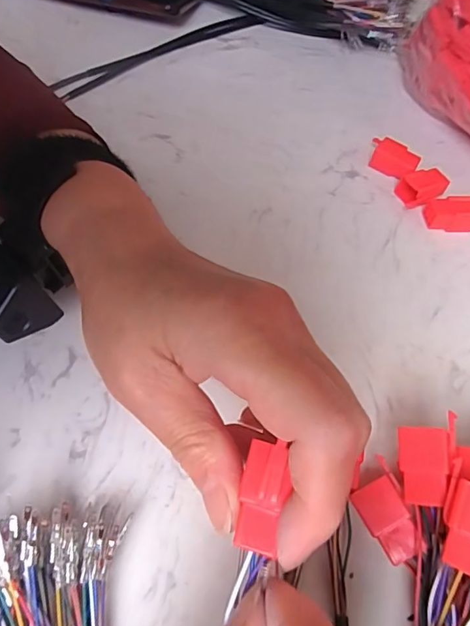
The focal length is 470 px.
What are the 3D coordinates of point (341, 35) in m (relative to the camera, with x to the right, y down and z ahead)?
(0.098, -0.256, 0.427)

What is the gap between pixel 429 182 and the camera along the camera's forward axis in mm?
320

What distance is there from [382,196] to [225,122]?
0.132m

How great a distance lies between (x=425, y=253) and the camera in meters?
0.309

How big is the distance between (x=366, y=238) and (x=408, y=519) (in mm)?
172

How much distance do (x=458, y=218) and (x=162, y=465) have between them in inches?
9.36

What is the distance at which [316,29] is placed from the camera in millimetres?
430

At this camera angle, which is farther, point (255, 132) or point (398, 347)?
point (255, 132)

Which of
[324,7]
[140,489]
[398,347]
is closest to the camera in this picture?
[140,489]

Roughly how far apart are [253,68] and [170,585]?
38.8cm

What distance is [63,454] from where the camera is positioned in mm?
219

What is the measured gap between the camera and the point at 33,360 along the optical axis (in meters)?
0.242

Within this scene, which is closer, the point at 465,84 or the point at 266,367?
the point at 266,367

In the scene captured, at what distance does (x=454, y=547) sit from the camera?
7.05 inches

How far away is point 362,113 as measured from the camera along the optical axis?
1.252 ft

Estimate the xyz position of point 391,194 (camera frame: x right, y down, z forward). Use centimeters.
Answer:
(11.0, -8.3, 33.3)

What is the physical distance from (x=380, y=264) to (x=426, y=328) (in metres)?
0.049

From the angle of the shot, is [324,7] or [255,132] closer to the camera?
[255,132]

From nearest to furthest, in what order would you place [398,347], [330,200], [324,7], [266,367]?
[266,367], [398,347], [330,200], [324,7]

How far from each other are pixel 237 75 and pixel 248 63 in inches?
0.85

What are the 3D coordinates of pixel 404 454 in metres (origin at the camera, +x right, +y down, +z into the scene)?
(0.070, 0.059, 0.205)

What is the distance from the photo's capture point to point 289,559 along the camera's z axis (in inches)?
5.33

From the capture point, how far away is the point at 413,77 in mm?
388
